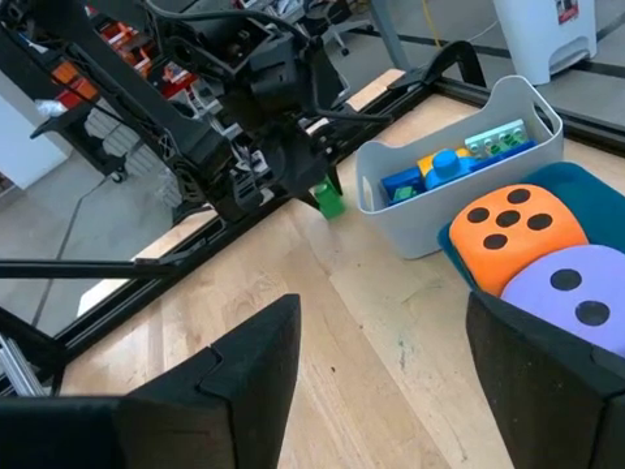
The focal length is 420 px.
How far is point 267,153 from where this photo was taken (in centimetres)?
47.5

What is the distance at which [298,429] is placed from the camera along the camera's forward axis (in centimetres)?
37.0

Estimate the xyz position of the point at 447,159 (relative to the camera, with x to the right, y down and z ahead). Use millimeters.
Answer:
(141, -78, 428)

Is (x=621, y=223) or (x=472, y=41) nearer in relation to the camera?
(x=621, y=223)

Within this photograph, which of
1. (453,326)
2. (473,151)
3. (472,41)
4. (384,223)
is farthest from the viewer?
(472,41)

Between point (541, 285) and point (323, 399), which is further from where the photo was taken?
point (323, 399)

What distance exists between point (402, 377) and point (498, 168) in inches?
7.72

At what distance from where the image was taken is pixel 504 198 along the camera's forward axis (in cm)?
31.3

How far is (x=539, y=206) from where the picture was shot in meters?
0.290

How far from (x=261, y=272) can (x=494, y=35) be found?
265.5cm

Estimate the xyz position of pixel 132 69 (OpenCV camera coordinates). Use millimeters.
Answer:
(-229, -211, 550)

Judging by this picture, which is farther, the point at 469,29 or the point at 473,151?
the point at 469,29

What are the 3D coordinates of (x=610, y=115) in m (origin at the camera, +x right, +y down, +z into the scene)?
(1.187, -0.476, 1.580)

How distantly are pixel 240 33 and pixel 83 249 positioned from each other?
354.0cm

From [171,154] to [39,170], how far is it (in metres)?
5.424

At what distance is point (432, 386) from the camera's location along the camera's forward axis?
330 mm

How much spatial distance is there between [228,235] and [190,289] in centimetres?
9.9

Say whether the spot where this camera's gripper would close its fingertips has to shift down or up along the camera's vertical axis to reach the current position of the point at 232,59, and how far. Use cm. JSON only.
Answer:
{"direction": "up", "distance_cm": 18.9}

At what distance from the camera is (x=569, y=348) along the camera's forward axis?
68 millimetres

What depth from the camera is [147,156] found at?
2743 millimetres

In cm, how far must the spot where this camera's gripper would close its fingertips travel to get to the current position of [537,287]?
18.9

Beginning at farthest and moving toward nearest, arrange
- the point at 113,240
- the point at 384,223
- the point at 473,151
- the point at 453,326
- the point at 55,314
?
1. the point at 113,240
2. the point at 55,314
3. the point at 473,151
4. the point at 384,223
5. the point at 453,326

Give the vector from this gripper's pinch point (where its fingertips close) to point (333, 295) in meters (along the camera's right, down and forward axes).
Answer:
(0.006, 0.048, 0.358)

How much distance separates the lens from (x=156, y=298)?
671mm

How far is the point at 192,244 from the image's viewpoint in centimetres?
69.8

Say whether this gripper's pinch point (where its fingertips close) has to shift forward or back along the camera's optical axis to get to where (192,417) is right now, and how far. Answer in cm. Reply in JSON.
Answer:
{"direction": "back", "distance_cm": 5.9}

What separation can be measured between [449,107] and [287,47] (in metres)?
0.317
